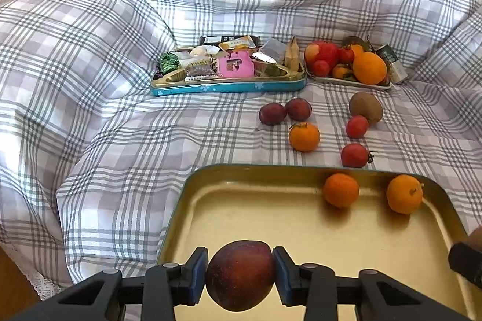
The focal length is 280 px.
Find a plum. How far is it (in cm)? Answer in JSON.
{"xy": [240, 272], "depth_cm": 12.0}
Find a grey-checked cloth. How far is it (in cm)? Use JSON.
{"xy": [63, 154], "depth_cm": 39.2}
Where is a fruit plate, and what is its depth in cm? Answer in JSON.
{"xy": [328, 80], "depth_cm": 49.5}
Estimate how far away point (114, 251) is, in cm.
29.6
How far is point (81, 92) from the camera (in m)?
0.40
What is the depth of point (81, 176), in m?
0.36
